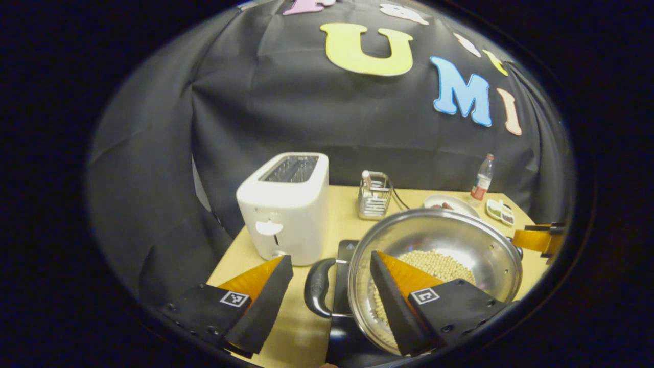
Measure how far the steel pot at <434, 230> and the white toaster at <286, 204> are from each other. About 251 millimeters.
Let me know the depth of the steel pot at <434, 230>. About 235 millimeters.
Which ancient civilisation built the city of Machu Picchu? Machu Picchu was built by the Inca civilisation.
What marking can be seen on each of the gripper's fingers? Each finger has a small black and white square marker on it.
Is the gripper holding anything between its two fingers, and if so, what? No, nothing
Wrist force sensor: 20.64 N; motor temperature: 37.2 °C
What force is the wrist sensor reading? 20.64 N
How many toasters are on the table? There is one toaster on the table.
